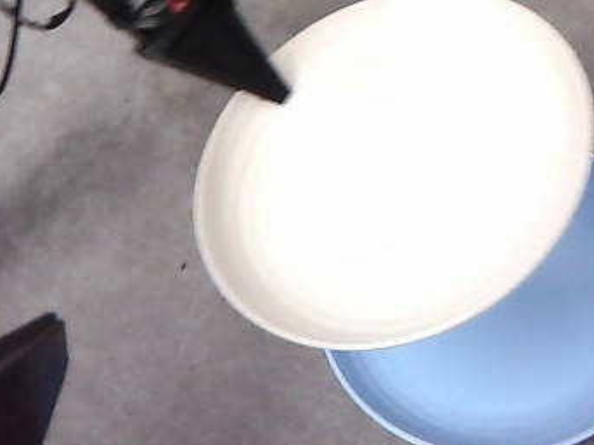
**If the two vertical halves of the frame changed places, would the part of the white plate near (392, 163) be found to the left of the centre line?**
yes

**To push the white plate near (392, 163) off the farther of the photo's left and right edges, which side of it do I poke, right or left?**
right

